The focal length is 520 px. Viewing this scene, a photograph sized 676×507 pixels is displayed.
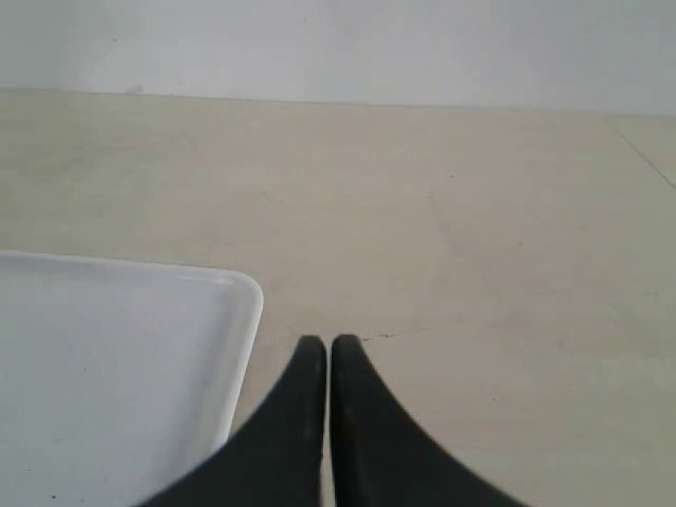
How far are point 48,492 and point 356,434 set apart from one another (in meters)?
0.25

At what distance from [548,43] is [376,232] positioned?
35.9 cm

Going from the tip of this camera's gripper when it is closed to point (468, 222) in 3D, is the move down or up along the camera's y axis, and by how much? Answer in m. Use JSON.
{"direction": "up", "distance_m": 0.040}

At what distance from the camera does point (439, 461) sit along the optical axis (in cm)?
7.0

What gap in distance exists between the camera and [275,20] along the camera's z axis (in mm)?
613

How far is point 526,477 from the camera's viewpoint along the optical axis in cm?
27.1

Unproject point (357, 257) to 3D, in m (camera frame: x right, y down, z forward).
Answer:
(0.017, 0.021, 0.417)

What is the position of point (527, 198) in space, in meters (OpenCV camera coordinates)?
(0.183, -0.032, 0.502)

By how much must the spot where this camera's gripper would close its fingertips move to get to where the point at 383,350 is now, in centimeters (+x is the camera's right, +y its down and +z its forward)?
(3.1, 4.5, 21.8)

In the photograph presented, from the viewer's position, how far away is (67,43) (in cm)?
63.8

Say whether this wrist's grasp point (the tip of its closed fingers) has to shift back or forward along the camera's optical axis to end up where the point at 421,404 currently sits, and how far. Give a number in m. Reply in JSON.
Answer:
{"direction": "forward", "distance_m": 0.185}

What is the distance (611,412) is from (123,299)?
0.32 meters

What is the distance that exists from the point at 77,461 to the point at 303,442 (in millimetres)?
251

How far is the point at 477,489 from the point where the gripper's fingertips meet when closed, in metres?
0.06

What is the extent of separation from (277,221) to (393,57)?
0.30 metres

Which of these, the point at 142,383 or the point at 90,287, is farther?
the point at 90,287

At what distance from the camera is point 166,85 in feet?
2.19

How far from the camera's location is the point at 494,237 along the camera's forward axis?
0.45m

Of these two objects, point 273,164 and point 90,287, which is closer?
point 90,287

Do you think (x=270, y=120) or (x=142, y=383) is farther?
(x=270, y=120)

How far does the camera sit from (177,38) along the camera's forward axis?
2.070ft

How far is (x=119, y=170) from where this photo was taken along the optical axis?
1.692 feet

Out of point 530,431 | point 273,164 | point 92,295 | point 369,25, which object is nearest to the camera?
point 530,431

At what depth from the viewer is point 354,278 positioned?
0.40 m

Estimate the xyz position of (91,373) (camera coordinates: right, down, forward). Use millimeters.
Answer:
(-148, 85, 316)

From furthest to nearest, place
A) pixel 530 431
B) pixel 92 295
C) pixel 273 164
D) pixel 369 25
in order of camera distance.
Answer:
1. pixel 369 25
2. pixel 273 164
3. pixel 92 295
4. pixel 530 431

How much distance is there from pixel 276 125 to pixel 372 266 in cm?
27.9
